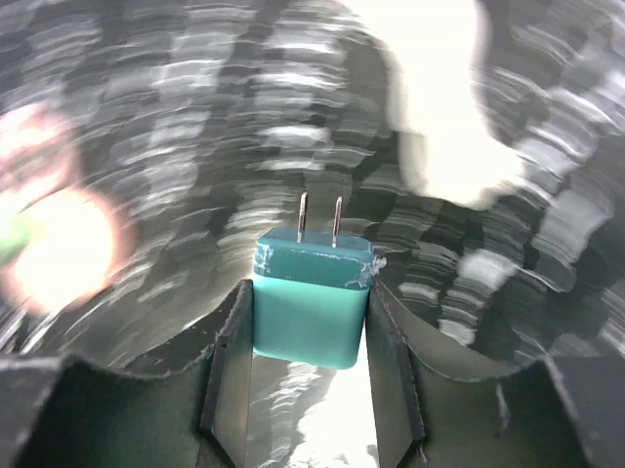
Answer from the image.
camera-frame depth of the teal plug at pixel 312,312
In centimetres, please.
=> approx. 13.1 centimetres
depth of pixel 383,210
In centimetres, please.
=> approx. 32.6 centimetres
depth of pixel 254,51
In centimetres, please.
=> approx. 36.9 centimetres
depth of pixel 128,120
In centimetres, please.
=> approx. 39.5 centimetres
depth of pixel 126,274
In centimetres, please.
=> approx. 37.7 centimetres
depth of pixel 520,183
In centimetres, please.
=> approx. 30.3 centimetres
